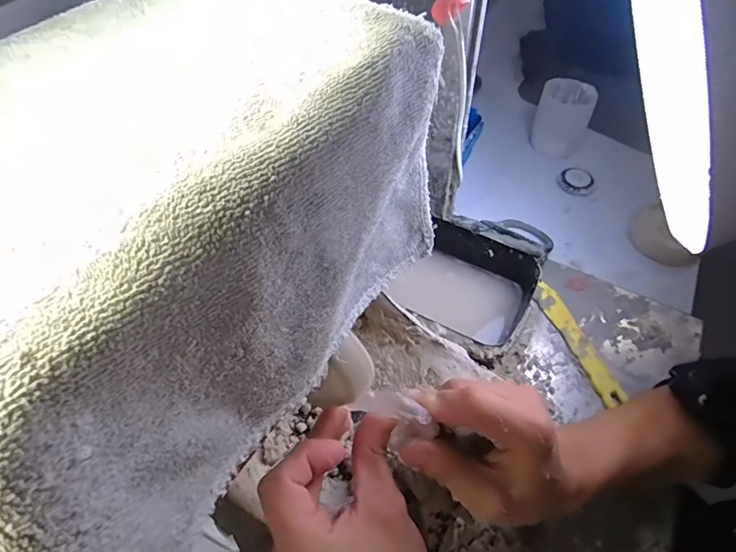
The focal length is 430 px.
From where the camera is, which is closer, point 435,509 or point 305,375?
point 305,375

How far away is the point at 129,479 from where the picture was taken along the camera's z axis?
10.7cm

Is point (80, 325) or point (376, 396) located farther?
point (376, 396)

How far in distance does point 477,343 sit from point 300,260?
0.854 ft

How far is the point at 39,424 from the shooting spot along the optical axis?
0.09m

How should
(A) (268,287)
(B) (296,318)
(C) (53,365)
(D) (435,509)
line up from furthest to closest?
(D) (435,509), (B) (296,318), (A) (268,287), (C) (53,365)

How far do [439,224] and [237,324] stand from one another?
0.35 m

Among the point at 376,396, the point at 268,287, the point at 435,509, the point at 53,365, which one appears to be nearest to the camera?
the point at 53,365

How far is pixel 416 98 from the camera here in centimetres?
14.9

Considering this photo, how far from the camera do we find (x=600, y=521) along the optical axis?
334mm

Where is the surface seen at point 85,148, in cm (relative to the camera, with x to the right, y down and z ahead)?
(-8.7, -4.0, 14.3)

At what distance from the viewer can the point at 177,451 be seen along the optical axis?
0.397ft

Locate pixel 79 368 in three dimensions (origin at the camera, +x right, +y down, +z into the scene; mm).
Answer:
(-55, 18, 88)

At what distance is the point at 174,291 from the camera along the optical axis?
0.10 meters

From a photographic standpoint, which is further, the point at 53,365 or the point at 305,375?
the point at 305,375

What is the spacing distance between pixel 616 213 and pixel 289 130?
1.895ft

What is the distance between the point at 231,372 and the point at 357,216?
0.06 meters

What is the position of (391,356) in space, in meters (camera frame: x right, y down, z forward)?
(0.020, 0.064, 0.344)

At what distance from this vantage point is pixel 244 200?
0.353 ft

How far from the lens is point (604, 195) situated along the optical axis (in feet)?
1.87

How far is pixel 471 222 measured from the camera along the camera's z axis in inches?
21.12

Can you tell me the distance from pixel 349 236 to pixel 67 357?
84mm

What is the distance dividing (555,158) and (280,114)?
1.951ft
